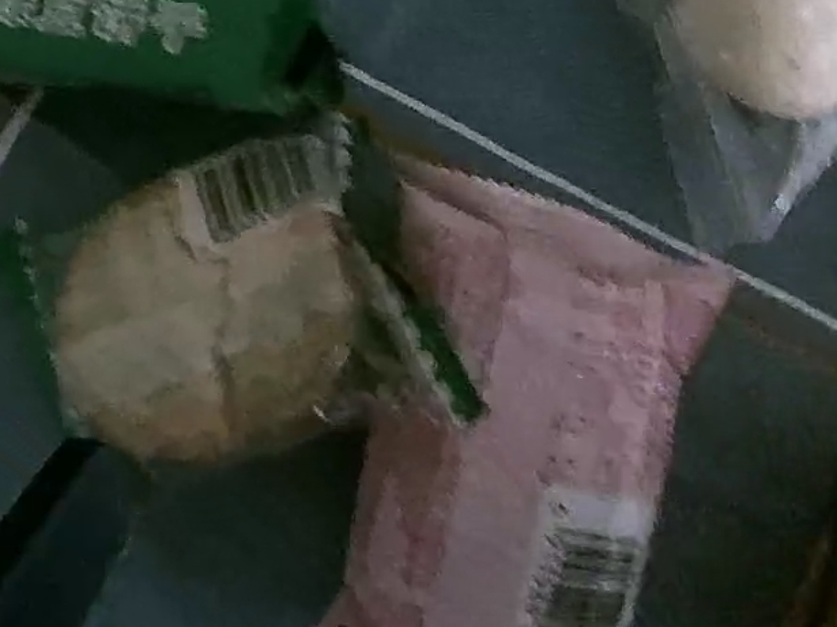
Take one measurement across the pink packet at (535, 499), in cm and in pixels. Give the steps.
Real size ≈ 4.7 cm
Endpoints: (366, 456), (652, 530)
Size in the image = sqrt((652 - 366)^2 + (530 - 456)^2) = 295 px
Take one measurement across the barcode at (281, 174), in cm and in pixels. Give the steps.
Real size ≈ 2.4 cm
Endpoints: (197, 208), (330, 155)
Size in the image = sqrt((330 - 197)^2 + (208 - 155)^2) = 143 px
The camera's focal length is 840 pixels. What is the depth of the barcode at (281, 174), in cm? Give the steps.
Distance = focal length * real size / size in the image = 840 * 2.4 / 143 = 14.1 cm
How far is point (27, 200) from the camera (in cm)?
15.0
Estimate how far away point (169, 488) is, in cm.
14.3
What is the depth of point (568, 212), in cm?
14.7
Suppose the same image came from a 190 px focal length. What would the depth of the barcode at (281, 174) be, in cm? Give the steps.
Distance = focal length * real size / size in the image = 190 * 2.4 / 143 = 3.2 cm
